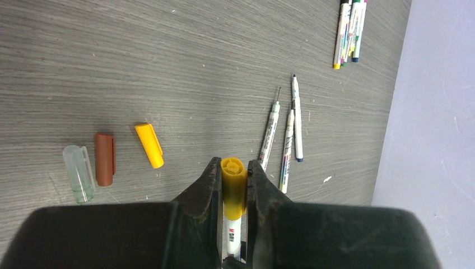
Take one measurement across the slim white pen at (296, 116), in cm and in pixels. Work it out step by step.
Real size ≈ 12.9 cm
Endpoints: (295, 74), (299, 162)
Apparent size = √((299 − 295)² + (162 − 74)²) = 88 px
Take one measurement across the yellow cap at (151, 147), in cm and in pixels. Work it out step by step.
Real size ≈ 4.1 cm
Endpoints: (142, 124), (159, 167)
Apparent size = √((159 − 142)² + (167 − 124)²) = 46 px
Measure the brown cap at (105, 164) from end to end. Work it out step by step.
Real size ≈ 4.1 cm
Endpoints: (104, 134), (106, 185)
Apparent size = √((106 − 104)² + (185 − 134)²) = 51 px
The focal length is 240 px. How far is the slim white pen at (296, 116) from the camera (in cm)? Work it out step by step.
Distance from the camera = focal length × real size ÷ apparent size = 240 × 12.9 ÷ 88 = 35.2 cm
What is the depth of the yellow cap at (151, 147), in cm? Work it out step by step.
Distance from the camera = focal length × real size ÷ apparent size = 240 × 4.1 ÷ 46 = 21.4 cm
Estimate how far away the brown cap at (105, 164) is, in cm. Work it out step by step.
Distance from the camera = focal length × real size ÷ apparent size = 240 × 4.1 ÷ 51 = 19.3 cm
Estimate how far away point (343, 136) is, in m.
0.467
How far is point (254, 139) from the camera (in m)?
0.304
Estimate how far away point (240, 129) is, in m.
0.286
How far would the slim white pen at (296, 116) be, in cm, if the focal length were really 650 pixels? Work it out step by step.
Distance from the camera = focal length × real size ÷ apparent size = 650 × 12.9 ÷ 88 = 95.3 cm
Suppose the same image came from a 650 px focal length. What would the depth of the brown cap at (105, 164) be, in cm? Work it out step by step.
Distance from the camera = focal length × real size ÷ apparent size = 650 × 4.1 ÷ 51 = 52.3 cm
